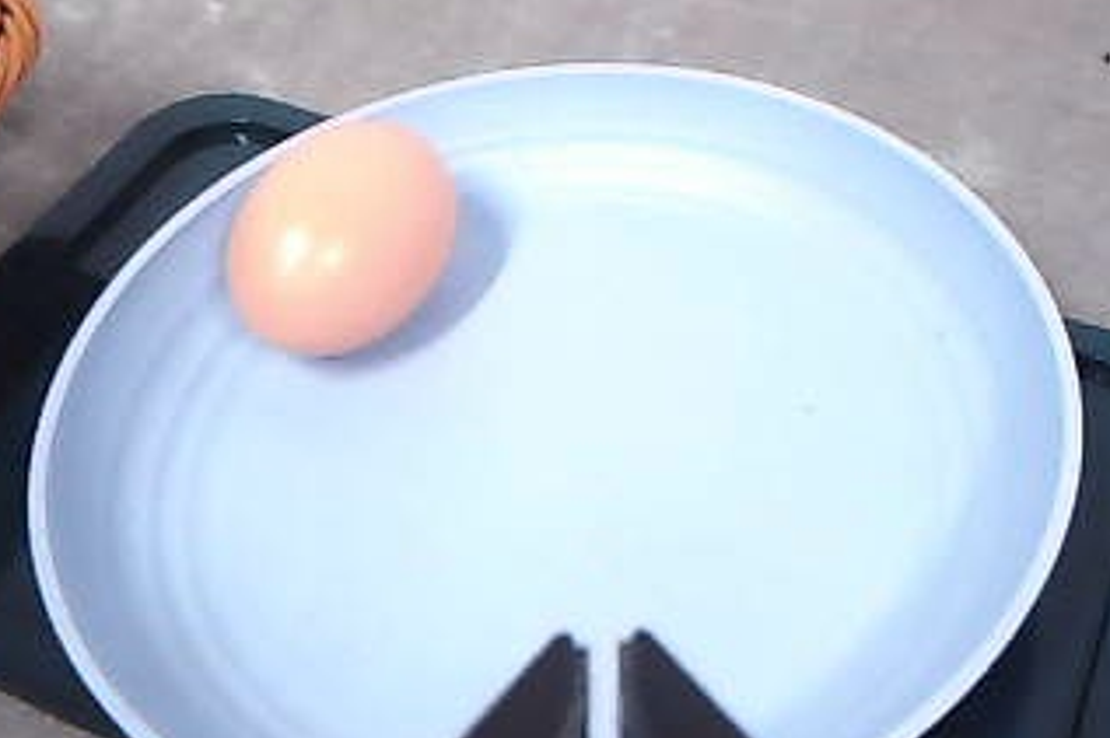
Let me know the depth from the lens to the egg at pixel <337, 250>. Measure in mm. It's roughly 321 mm from the lens.
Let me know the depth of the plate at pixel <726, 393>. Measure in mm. It's roughly 330 mm from the lens.
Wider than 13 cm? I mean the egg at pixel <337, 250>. no
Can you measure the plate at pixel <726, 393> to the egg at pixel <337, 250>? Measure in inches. My estimate is 3 in.
